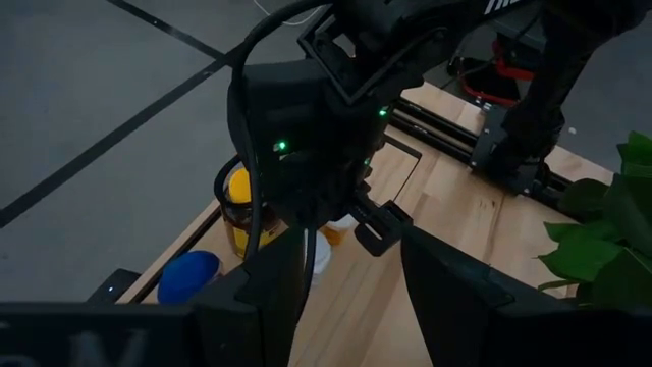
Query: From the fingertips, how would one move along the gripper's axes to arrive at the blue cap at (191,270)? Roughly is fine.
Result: left: 15 cm, down: 14 cm, forward: 19 cm
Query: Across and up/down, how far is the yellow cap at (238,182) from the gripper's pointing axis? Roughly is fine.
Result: left: 11 cm, down: 6 cm
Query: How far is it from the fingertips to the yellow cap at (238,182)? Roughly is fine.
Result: 27 cm
